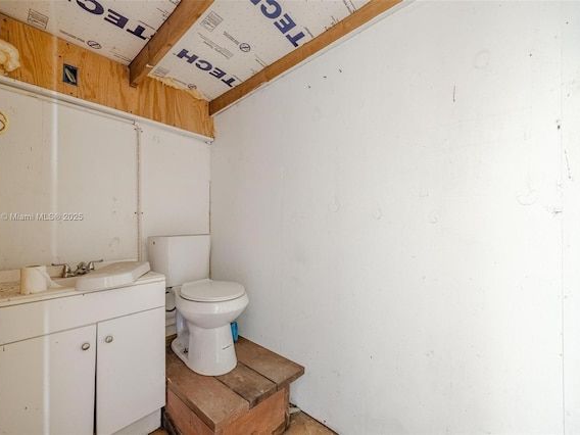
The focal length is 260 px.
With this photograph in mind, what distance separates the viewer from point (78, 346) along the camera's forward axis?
104 centimetres

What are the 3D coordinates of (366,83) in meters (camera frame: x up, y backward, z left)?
(0.64, -1.24, -0.36)

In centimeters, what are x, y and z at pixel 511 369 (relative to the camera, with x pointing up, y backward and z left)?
(-51, -89, -74)

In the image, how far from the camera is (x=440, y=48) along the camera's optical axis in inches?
40.9

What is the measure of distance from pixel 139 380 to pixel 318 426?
0.93 meters

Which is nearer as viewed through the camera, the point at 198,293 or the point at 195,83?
the point at 198,293

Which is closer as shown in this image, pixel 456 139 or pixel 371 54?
pixel 456 139

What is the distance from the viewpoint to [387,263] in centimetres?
115

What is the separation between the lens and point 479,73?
957 millimetres

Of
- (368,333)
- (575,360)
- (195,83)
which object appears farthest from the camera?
(195,83)

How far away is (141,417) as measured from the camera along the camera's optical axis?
3.97 feet

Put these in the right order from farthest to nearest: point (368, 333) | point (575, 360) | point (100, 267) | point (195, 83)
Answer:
point (195, 83) → point (100, 267) → point (368, 333) → point (575, 360)

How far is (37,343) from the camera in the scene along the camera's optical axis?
95 centimetres

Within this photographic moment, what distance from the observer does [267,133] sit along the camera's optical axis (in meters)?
1.66

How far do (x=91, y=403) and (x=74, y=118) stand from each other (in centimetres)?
146

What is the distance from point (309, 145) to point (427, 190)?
2.14 feet

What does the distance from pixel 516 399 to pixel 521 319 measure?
0.88 feet

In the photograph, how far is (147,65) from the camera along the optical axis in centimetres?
144

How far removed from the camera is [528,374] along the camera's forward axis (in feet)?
2.84

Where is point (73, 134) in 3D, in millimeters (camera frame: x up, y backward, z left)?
(475, -1404, 1239)

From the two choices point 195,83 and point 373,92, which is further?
point 195,83

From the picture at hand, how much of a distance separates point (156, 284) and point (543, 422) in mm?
1575

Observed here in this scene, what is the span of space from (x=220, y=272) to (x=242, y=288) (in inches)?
20.1
